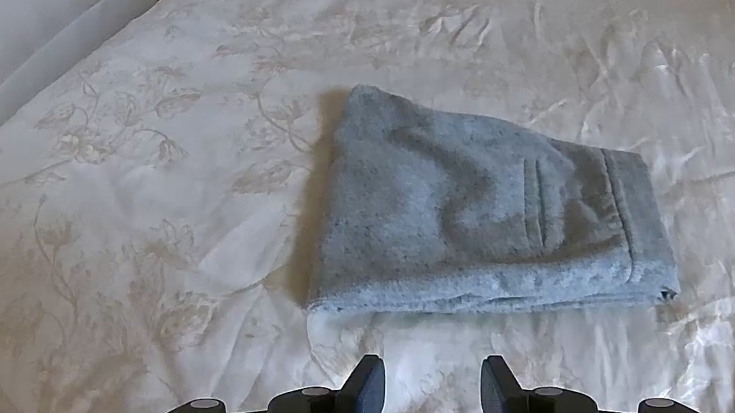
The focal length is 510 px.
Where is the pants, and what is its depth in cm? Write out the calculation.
Location: (487, 215)
Opposite edges: (324, 196), (665, 228)
Span in the image = sqrt((665 - 324)**2 + (228 - 196)**2) = 342 px
Real span ~ 28.5 cm
Depth = focal length * real span / span in the image = 510 * 28.5 / 342 = 42.5 cm
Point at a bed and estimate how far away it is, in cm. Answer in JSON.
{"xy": [677, 25], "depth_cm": 66.7}
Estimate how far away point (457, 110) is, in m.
0.489
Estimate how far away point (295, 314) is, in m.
0.364
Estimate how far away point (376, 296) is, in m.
0.358
